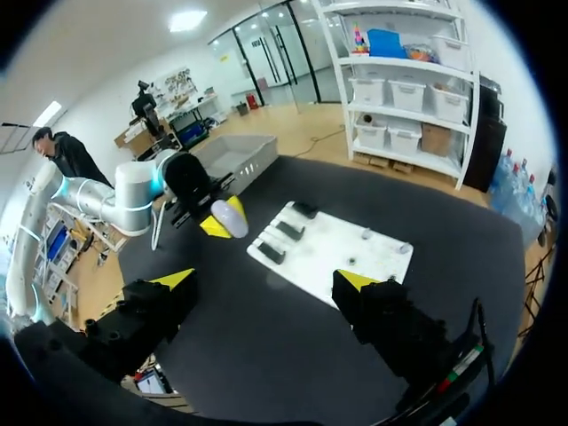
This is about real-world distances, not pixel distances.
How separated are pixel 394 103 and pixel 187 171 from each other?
4.985ft

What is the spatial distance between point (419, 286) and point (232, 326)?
331 mm

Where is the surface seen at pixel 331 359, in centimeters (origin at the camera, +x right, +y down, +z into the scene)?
(8.7, 22.5, 19.8)

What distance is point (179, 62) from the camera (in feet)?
9.838

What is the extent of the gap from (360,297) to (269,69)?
4448 mm

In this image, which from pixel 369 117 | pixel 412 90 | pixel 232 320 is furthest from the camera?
pixel 369 117

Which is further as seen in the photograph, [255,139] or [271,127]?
[271,127]

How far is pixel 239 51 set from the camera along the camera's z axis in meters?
3.223

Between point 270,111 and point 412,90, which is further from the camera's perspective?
point 270,111

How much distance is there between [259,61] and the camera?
3.240 m

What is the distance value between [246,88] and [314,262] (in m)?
4.831

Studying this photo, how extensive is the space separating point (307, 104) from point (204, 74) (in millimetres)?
2729

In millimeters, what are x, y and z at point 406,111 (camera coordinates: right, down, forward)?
(1010, -722, 1006)

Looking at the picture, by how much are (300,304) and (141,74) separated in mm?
4678

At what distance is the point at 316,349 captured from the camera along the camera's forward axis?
21.8cm

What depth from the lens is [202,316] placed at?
12.09 inches

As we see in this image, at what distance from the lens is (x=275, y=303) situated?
0.965ft

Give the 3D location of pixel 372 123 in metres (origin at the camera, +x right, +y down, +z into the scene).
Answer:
(0.838, -0.703, 1.309)

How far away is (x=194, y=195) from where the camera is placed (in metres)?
0.299

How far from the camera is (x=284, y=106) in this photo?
3.630m

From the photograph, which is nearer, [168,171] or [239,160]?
[168,171]

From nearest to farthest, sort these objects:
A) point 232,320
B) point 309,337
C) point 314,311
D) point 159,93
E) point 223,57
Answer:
1. point 309,337
2. point 314,311
3. point 232,320
4. point 159,93
5. point 223,57

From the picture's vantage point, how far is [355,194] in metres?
0.409
